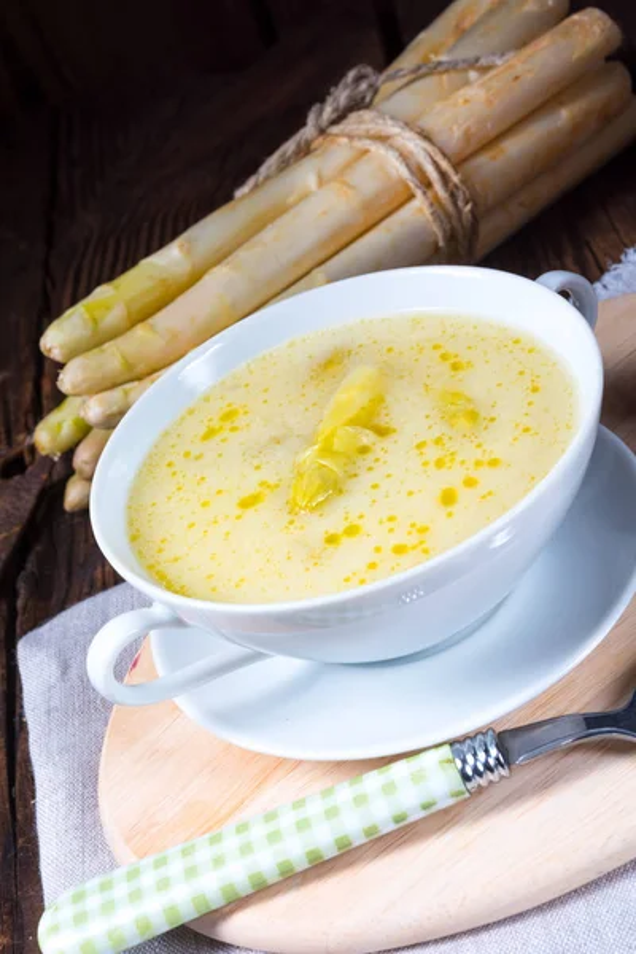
To pick up the metal ferrule on handle @ x=480, y=760, how wide is it across?
=> about 0.4 in
How far is the bowl handle @ x=162, y=684 from the metal ferrule on handle @ x=480, y=760?
=> about 2.8 in
Please report the distance between the lens and the metal ferrule on handle @ x=480, y=760.
=> about 15.6 in
Of the bowl handle @ x=162, y=684 and the twine tied around asparagus @ x=391, y=145, which lies nearer to the camera?
=> the bowl handle
